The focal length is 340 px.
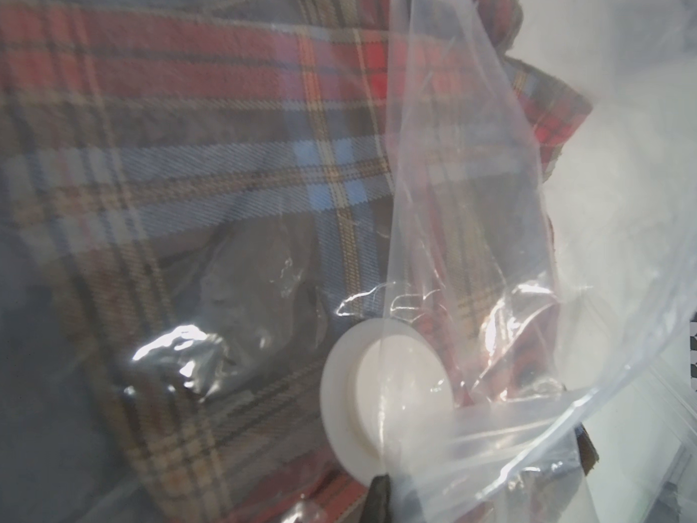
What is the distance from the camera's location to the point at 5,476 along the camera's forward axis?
2.80 inches

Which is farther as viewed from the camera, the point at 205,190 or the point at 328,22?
the point at 328,22

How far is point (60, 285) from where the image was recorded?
7.5 cm

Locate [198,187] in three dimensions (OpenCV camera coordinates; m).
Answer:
(-0.041, -0.019, 0.093)

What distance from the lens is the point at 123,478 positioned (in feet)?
0.27

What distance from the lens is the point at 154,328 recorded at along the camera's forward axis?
85mm

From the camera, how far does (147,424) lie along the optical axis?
8.4 cm

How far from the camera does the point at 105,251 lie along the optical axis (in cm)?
7.9

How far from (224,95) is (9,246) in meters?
0.06

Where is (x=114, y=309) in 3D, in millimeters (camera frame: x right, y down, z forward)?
(-55, 11, 80)

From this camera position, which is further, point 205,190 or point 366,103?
point 366,103

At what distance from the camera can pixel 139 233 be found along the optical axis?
0.275 feet

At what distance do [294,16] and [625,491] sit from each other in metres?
0.51

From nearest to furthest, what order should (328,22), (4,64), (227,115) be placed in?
(4,64) < (227,115) < (328,22)

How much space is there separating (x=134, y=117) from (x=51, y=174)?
2.2 centimetres

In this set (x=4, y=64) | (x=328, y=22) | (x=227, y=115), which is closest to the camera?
(x=4, y=64)

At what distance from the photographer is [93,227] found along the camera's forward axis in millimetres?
78

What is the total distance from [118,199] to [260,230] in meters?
0.04

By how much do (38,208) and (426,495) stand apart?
0.13m

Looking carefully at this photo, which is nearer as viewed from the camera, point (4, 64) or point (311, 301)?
point (4, 64)

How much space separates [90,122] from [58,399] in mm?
60

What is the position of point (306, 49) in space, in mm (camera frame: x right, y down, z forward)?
(-14, -67, 115)

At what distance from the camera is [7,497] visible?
2.80 inches
